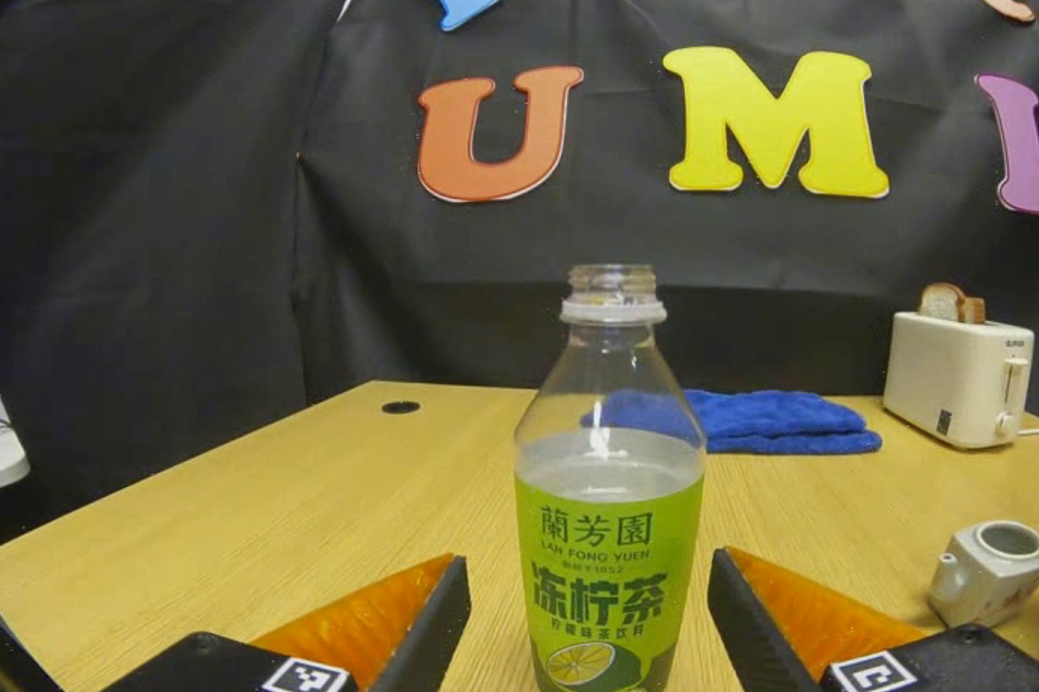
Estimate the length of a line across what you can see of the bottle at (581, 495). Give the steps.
Physical size ≈ 5.5 cm
Opposite edges: (516, 495), (701, 495)
Size in pixels = 701 - 516 = 185 px
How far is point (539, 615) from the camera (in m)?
0.146
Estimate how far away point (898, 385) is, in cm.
59.1
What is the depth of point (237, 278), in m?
0.734
